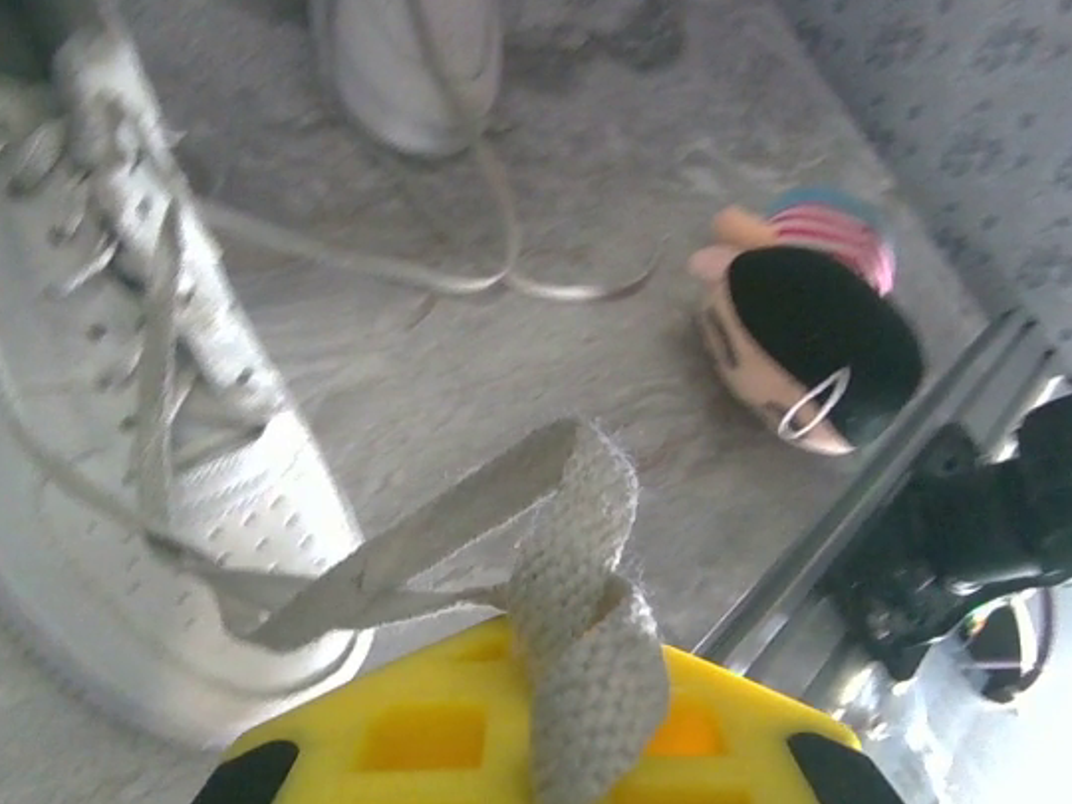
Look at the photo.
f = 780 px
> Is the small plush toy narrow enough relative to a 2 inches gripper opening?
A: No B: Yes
A: No
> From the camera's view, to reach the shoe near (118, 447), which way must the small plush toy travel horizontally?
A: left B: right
A: left
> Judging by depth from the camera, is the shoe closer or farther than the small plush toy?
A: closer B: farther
A: closer
